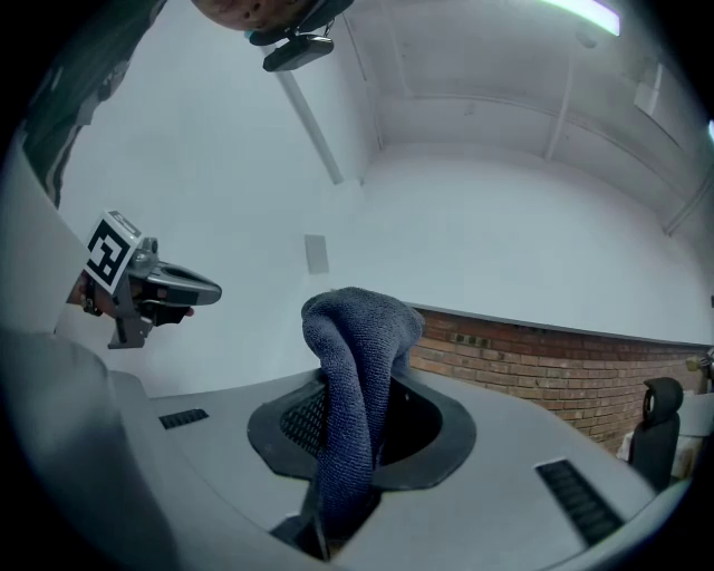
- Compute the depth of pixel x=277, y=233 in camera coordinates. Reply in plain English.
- The distance between the lens and pixel x=277, y=233 is 28.9 inches.
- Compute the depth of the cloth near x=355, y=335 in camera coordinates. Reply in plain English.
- The distance between the lens and the cloth near x=355, y=335 is 3.6 inches.
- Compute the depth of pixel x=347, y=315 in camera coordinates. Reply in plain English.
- The distance between the lens and pixel x=347, y=315 is 3.8 inches.
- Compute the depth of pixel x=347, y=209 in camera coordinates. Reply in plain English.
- The distance between the lens and pixel x=347, y=209 is 42.8 inches.
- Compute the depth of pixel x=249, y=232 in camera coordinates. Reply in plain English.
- The distance between the lens and pixel x=249, y=232 is 24.0 inches.
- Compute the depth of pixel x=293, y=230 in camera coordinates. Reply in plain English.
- The distance between the lens and pixel x=293, y=230 is 32.3 inches.
